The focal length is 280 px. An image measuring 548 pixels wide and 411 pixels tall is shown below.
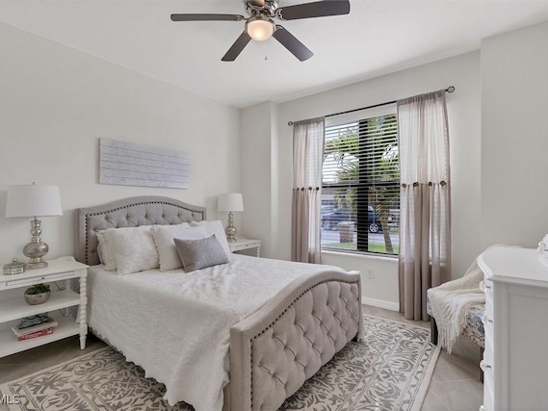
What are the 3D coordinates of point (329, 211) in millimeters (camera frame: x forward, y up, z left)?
(3906, -81, -762)

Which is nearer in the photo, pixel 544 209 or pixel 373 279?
pixel 544 209

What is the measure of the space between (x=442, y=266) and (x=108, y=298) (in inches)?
126

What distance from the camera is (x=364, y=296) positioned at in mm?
3602

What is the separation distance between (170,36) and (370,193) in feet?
9.09

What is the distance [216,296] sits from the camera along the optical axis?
1756 mm

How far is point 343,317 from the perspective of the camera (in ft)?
7.51

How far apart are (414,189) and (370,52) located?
59.1 inches

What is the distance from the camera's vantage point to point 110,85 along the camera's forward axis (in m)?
2.94

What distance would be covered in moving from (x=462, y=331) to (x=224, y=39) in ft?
10.0

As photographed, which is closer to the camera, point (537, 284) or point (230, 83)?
point (537, 284)

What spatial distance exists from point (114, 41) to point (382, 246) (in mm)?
3636

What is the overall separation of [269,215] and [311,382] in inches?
98.9

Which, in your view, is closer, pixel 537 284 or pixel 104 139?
pixel 537 284

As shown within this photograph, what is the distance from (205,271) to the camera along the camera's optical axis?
2451 millimetres

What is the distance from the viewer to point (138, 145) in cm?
316

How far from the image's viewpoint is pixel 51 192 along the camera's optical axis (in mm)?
2208

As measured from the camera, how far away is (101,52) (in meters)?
2.76

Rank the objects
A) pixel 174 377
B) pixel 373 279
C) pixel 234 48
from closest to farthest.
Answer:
pixel 174 377, pixel 234 48, pixel 373 279

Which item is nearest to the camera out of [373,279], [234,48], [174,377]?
[174,377]

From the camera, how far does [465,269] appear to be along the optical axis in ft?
9.68

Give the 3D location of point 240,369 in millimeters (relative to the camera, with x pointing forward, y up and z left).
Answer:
(1374, -809, 170)

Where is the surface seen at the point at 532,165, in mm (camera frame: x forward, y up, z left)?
(2461, 341, -2171)
